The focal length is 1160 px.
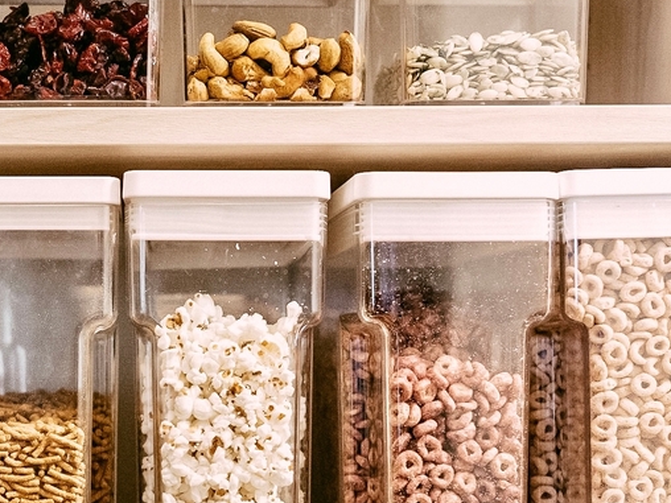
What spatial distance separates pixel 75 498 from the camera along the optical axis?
82 cm

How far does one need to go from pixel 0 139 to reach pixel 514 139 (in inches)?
14.6

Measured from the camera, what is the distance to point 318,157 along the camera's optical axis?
2.98ft

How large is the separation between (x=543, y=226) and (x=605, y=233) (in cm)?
4

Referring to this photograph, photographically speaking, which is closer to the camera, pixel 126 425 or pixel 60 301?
pixel 60 301

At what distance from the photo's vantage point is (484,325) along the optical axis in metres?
0.86

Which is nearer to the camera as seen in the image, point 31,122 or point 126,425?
point 31,122

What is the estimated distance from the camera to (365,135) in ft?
2.78

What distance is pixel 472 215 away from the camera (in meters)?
0.86

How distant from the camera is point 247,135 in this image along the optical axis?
834 millimetres

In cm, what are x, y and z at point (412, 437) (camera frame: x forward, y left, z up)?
(84, -5, -13)

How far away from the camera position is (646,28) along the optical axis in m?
1.08

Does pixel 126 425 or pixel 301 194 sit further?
pixel 126 425

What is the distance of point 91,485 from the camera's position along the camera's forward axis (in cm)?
86

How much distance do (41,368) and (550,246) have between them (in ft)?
1.25

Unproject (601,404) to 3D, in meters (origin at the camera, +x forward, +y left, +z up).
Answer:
(0.87, -0.19, -0.11)

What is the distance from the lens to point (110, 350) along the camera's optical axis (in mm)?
865

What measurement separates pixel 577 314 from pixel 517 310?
0.14 ft

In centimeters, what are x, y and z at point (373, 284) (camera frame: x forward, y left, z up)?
(84, -3, -2)

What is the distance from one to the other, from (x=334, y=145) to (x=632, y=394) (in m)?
0.28

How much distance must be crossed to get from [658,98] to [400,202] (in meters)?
0.32
